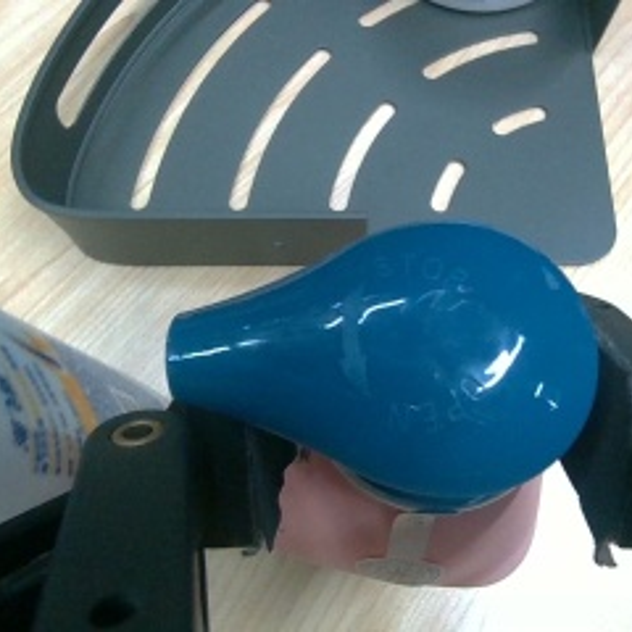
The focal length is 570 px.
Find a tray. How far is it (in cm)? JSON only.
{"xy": [248, 130], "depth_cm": 24.3}
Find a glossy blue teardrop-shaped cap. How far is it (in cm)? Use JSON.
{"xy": [406, 359], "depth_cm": 7.6}
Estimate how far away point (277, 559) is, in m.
0.19
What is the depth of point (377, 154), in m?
0.24
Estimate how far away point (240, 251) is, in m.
0.21
